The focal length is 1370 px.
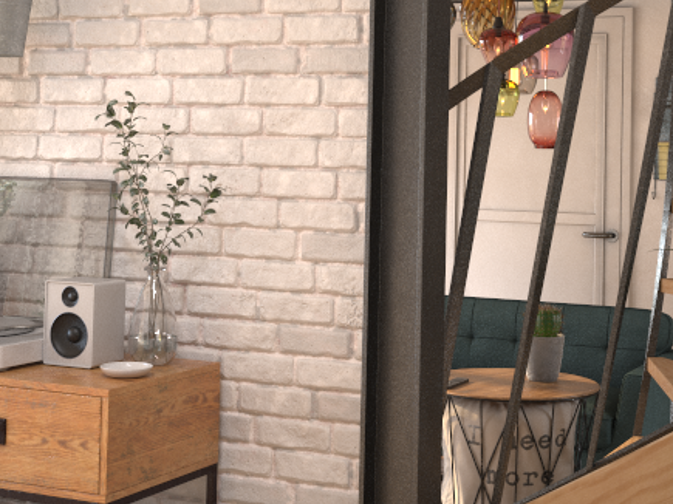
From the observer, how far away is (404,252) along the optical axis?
3.01m

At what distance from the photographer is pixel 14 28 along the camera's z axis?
3.28m

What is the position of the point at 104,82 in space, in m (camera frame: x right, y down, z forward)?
(-0.57, -0.42, 3.40)

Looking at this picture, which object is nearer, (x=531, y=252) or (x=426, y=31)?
(x=426, y=31)

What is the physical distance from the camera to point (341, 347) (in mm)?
3138

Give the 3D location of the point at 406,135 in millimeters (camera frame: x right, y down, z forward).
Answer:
(152, -255, 2993)

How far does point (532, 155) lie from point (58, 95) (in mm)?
4739

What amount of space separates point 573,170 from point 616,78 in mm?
584

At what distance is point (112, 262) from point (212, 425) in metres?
0.49

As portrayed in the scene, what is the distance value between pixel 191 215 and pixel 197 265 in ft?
0.39

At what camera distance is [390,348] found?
304 cm

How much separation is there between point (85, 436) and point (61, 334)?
35cm

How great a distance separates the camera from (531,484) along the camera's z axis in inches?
194

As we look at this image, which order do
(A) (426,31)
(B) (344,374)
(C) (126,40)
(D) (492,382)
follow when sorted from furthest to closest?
(D) (492,382) → (C) (126,40) → (B) (344,374) → (A) (426,31)

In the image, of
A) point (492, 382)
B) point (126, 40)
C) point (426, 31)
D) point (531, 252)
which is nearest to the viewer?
point (426, 31)

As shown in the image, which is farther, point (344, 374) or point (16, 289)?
point (16, 289)

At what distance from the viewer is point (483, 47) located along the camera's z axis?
16.6 feet

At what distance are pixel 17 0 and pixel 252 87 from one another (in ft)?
1.99

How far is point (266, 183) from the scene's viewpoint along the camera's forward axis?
320 centimetres

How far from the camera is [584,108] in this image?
7679mm

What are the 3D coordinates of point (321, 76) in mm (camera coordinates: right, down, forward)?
(-36, -402, 3126)

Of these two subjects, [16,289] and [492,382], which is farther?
[492,382]

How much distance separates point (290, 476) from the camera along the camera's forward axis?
3.22m
